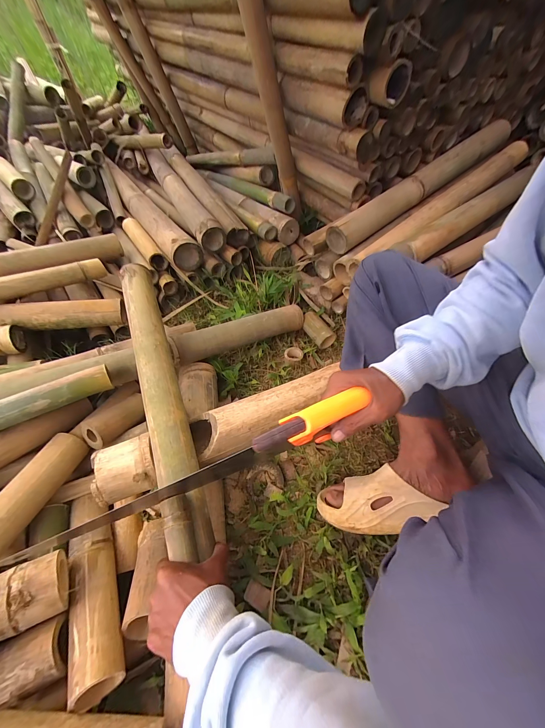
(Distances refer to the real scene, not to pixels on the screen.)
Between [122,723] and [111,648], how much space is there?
7.0cm

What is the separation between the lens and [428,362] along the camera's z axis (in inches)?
12.78

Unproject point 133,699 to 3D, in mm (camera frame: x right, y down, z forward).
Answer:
(-186, 449, 368)

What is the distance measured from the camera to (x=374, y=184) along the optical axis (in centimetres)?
78.6

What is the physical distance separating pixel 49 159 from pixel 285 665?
1503mm

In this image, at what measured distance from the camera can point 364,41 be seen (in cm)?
51.1

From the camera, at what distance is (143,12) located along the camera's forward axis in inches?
41.52

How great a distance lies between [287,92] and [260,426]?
847 millimetres

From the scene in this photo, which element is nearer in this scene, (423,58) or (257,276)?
(423,58)

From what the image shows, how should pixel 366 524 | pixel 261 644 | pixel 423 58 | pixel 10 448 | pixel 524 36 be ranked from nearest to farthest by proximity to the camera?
pixel 261 644 < pixel 366 524 < pixel 10 448 < pixel 423 58 < pixel 524 36

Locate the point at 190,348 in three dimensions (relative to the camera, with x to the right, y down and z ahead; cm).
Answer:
(-18.8, -3.5, 62.9)

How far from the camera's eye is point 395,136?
717mm

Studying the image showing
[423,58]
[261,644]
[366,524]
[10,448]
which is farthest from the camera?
[423,58]

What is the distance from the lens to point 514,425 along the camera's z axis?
1.115 feet

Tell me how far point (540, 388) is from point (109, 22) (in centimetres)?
217.4

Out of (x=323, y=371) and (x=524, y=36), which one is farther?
(x=524, y=36)

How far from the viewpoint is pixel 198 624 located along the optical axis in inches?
10.88

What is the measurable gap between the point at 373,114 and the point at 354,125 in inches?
1.96

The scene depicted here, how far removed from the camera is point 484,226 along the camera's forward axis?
751mm

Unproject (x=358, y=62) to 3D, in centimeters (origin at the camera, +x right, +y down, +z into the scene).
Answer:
(16.7, -58.5, 53.5)

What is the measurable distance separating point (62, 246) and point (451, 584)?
3.164 ft

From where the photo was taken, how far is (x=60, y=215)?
0.877 m

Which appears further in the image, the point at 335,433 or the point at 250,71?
the point at 250,71
